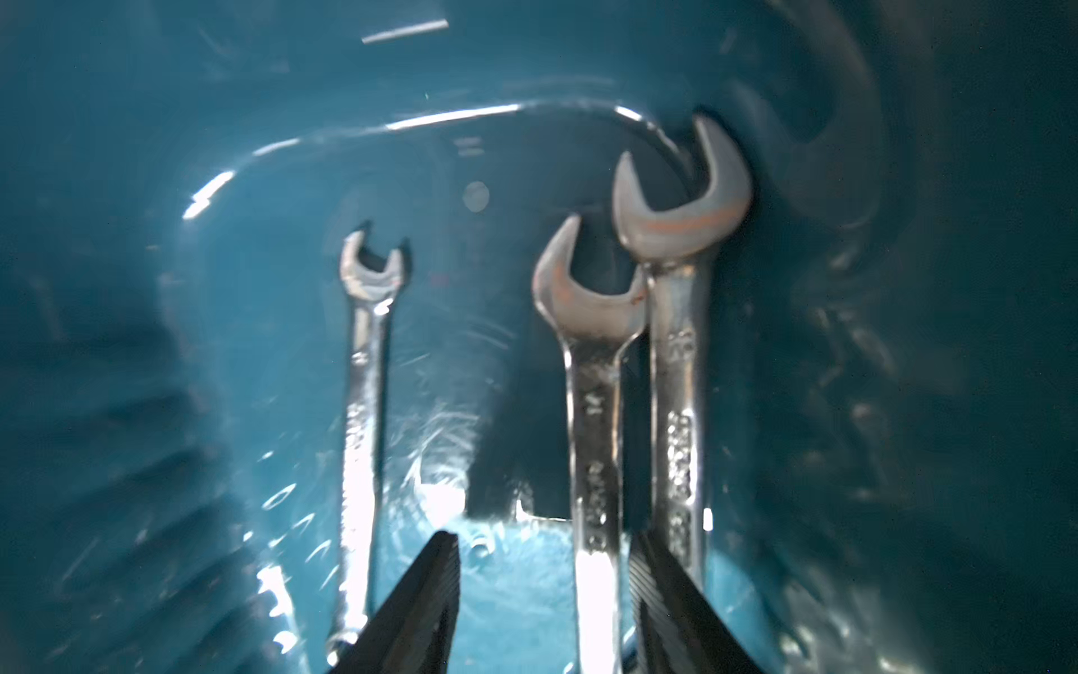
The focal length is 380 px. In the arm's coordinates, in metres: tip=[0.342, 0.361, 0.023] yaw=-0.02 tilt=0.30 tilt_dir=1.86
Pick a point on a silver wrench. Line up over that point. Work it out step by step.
Silver wrench: at (671, 240)
Spot straight below the gripper: (542, 527)
Offset right in the picture ≈ 0.028 m
Offset up in the picture ≈ 0.072 m
Picture right, in the arm's axes = (cos(yaw), sin(yaw)) = (cos(-0.02), sin(-0.02)) = (1.000, -0.020)
Picture up, in the arm's axes = (-sin(yaw), cos(yaw)) = (0.020, 1.000)
Move = offset right × picture right + offset up × picture up = 0.028 × (1.000, -0.020) + 0.072 × (0.020, 1.000) = (0.029, 0.071) m
Target = tip + move = (0.342, 0.361) + (0.029, 0.071) = (0.371, 0.432) m
Length of the move = √(0.029² + 0.071²) = 0.077 m
Lined up before the move (within 0.02 m)? 0.077 ≥ 0.02, so no
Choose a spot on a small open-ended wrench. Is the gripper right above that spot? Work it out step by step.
Small open-ended wrench: at (597, 324)
Spot straight below the gripper: (542, 527)
Offset right in the picture ≈ 0.012 m
Offset up in the picture ≈ 0.053 m
Picture right, in the arm's axes = (cos(yaw), sin(yaw)) = (cos(-0.02), sin(-0.02)) = (1.000, -0.020)
Picture up, in the arm's axes = (-sin(yaw), cos(yaw)) = (0.020, 1.000)
Move = offset right × picture right + offset up × picture up = 0.012 × (1.000, -0.020) + 0.053 × (0.020, 1.000) = (0.013, 0.053) m
Target = tip + move = (0.342, 0.361) + (0.013, 0.053) = (0.355, 0.414) m
Length of the move = √(0.013² + 0.053²) = 0.055 m
Lined up (within 0.02 m)? 0.055 ≥ 0.02, so no
